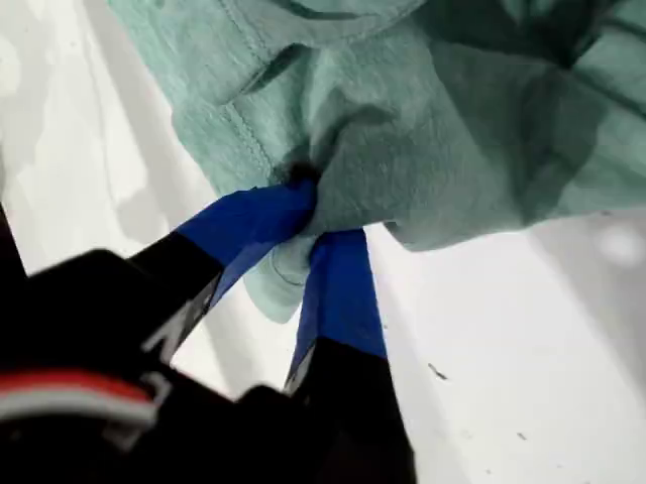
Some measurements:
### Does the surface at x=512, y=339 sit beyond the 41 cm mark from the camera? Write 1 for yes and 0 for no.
0

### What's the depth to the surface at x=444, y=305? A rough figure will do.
27 cm

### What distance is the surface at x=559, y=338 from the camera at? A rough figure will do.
23 cm

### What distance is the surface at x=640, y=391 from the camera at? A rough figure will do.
21 cm

